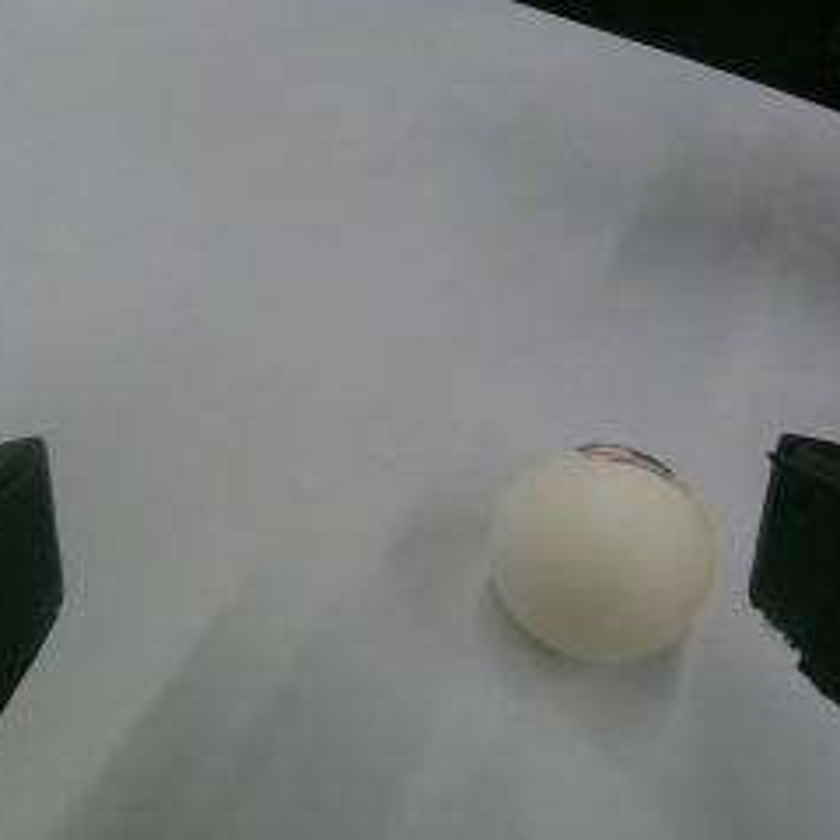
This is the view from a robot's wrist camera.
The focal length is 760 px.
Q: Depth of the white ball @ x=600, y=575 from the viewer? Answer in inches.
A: 5.2 inches
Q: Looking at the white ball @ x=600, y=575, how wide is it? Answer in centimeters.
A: 3.8 centimeters
